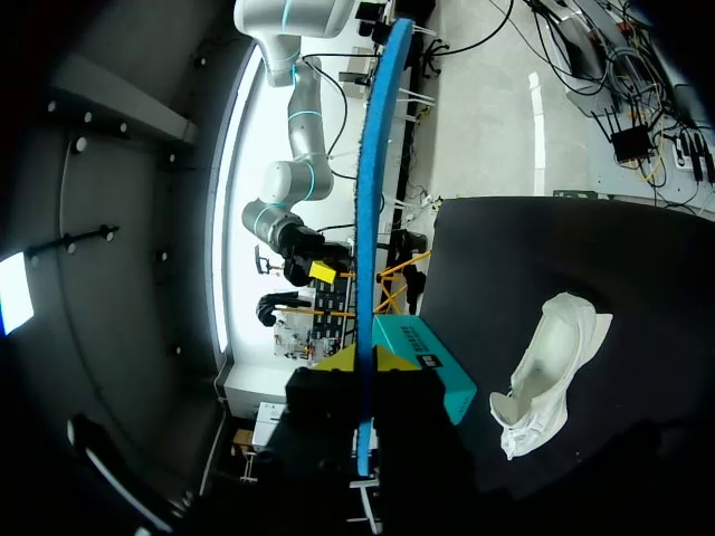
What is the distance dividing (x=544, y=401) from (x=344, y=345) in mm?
3145

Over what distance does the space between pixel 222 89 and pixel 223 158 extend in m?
1.07

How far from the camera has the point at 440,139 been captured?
7.393 feet

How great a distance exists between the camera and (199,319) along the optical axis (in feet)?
8.84

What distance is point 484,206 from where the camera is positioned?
496mm

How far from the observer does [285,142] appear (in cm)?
274.2

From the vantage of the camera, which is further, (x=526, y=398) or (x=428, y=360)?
(x=428, y=360)

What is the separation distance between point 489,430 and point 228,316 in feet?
12.26

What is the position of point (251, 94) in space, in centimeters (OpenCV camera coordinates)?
(-163.9, -239.4, 246.7)

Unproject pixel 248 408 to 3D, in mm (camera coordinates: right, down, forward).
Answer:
(-1863, 2356, 2855)

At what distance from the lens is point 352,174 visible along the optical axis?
3012mm

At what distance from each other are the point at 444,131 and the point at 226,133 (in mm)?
2614

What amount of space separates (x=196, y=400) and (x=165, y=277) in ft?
6.10

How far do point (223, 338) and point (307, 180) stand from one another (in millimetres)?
3349

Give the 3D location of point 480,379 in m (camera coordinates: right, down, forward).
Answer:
(0.255, 0.264, 0.428)

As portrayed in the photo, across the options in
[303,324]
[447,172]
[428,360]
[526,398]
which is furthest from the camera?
[303,324]

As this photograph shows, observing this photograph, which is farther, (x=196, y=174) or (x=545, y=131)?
(x=196, y=174)

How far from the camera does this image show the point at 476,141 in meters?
1.62

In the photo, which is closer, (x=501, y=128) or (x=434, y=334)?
(x=434, y=334)

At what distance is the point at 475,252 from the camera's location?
52.3 centimetres

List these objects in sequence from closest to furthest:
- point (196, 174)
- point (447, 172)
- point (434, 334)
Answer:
point (434, 334), point (447, 172), point (196, 174)

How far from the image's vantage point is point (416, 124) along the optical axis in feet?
9.58

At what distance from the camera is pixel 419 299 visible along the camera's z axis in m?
2.52
